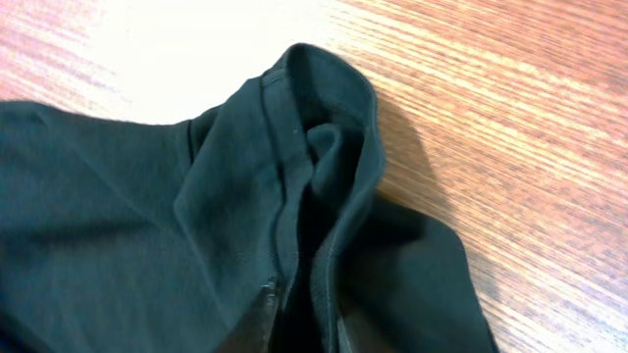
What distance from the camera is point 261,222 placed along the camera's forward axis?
14.8 centimetres

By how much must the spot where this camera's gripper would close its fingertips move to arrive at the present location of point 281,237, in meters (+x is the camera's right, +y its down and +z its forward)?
(-0.013, -0.007, 0.047)

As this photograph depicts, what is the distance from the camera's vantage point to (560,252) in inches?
4.78

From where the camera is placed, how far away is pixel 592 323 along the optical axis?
11.7cm

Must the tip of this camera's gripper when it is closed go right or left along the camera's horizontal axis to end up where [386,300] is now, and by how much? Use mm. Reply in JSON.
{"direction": "right", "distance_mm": 31}

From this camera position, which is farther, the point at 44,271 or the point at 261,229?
the point at 44,271

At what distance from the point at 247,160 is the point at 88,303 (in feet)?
0.40

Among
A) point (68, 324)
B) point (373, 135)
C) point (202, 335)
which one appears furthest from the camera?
point (68, 324)

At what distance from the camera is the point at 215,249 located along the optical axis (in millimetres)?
150

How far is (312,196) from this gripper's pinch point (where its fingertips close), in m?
0.05

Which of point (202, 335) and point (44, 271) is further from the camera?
point (44, 271)

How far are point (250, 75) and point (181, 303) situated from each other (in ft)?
0.39

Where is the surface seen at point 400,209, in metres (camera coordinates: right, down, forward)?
(0.038, 0.014, 0.136)

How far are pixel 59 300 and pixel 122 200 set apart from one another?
0.07m

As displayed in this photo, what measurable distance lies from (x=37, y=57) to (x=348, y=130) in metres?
0.21

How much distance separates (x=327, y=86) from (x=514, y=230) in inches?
3.89

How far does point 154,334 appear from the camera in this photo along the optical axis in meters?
0.16

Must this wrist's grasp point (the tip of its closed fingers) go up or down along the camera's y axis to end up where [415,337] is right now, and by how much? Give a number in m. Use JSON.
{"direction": "down", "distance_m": 0.031}

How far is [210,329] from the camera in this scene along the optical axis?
15.1 centimetres

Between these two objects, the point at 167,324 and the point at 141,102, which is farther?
the point at 141,102

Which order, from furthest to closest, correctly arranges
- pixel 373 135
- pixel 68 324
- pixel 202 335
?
pixel 68 324 > pixel 202 335 > pixel 373 135

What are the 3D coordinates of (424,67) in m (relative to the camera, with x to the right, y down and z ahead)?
(0.051, -0.048, 0.142)

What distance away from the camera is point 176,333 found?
0.16m

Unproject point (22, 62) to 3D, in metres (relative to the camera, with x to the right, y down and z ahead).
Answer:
(-0.190, -0.075, 0.208)

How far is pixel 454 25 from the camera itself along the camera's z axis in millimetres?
140

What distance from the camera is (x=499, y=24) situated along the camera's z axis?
13.5cm

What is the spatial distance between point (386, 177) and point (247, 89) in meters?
0.08
